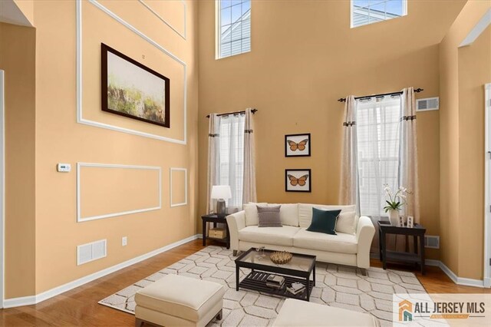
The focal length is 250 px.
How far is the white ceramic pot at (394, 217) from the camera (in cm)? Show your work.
Edges: (393, 209), (394, 225)
Real size ~ 24.1 cm
Size in pixels = sqrt((394 - 393)**2 + (225 - 209)**2) = 16 px
Distance from the camera = focal length * real size / size in pixels = 250 * 24.1 / 16 = 376.6 cm
